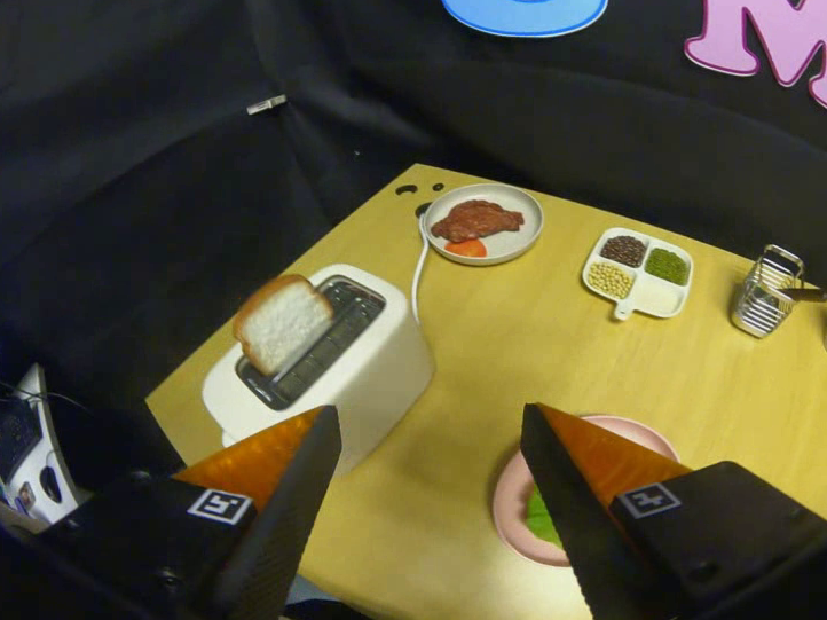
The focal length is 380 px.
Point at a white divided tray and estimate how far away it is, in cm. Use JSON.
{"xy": [659, 297], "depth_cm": 45.6}
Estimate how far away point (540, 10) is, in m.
0.425
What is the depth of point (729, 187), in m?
0.466
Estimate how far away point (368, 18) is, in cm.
58.6
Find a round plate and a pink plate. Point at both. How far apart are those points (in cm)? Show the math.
Round plate: at (516, 242), depth ≈ 59.6 cm
Pink plate: at (516, 511), depth ≈ 29.1 cm
Offset in the image plane ≈ 32.8 cm
Depth offset = 59.6 - 29.1 = 30.5 cm
Straight-line distance = sqrt(offset in the image plane^2 + depth offset^2) = sqrt(32.8^2 + 30.5^2) = 44.8 cm
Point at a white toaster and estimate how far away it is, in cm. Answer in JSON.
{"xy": [321, 362], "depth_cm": 29.0}
